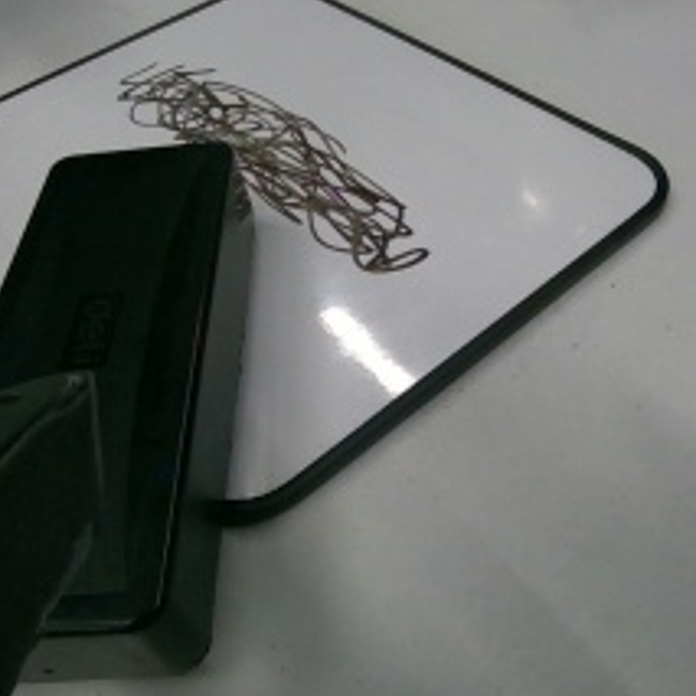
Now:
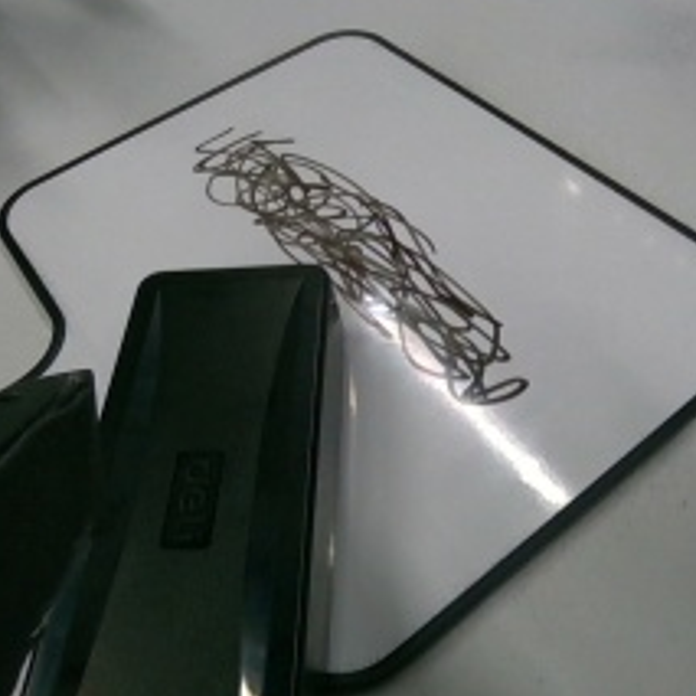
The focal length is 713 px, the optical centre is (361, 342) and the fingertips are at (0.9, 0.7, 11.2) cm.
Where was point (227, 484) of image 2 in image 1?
[126, 316]
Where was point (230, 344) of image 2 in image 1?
[134, 208]
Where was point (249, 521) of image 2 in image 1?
[145, 343]
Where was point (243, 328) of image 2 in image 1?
[146, 195]
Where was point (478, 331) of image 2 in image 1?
[383, 213]
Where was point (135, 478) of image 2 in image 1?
[37, 317]
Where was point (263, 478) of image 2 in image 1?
[159, 309]
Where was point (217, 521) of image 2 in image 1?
[114, 345]
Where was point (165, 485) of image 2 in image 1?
[67, 321]
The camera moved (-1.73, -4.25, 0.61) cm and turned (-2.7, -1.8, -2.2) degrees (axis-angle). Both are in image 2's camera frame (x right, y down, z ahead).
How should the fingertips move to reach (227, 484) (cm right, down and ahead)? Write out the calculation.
Match in image 1: (126, 316)
Lens distortion: small
With the camera's turn undone = (126, 316) rotated by (2.7, 1.8, 2.2) degrees = (152, 274)
Disparity in y = 274 − 484 = -210 px
Pixels from centre = 274 − 342 = -68 px
Depth = (focal length × move down − pixels from centre × move ahead) / disparity = (713 × (-4.25) − (-68) × 0.61) / (-210) = (-3030.25 − (-41.48)) / (-210) = -2988.77 / (-210) = 14.2 cm
Right of the camera = (x − centre x) × depth / focal length = (227 − 361) × 14.2 / 713 = -2.7 cm
Down from the camera = (y − centre y) × depth / focal length = (484 − 342) × 14.2 / 713 = 2.8 cm
Offset = (right, down, depth) − fingertips = (-2.7, 2.8, 14.2) − (0.9, 0.7, 11.2) = (-3.6, 2.1, 3.0) cm
Would closing now pinch that exact spot? no
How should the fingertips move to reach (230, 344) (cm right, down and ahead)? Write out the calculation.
Match in image 1: (134, 208)
Lens distortion: small
With the camera's turn undone = (134, 208) rotated by (2.7, 1.8, 2.2) degrees = (162, 166)
Disparity in y = 166 − 344 = -178 px
Pixels from centre = 166 − 342 = -176 px
Depth = (focal length × move down − pixels from centre × move ahead) / disparity = (713 × (-4.25) − (-176) × 0.61) / (-178) = (-3030.25 − (-107.36)) / (-178) = -2922.89 / (-178) = 16.4 cm
Right of the camera = (x − centre x) × depth / focal length = (230 − 361) × 16.4 / 713 = -3.0 cm
Down from the camera = (y − centre y) × depth / focal length = (344 − 342) × 16.4 / 713 = 0.0 cm
Offset = (right, down, depth) − fingertips = (-3.0, 0.0, 16.4) − (0.9, 0.7, 11.2) = (-3.9, -0.7, 5.2) cm
Would closing now pinch that exact spot? no
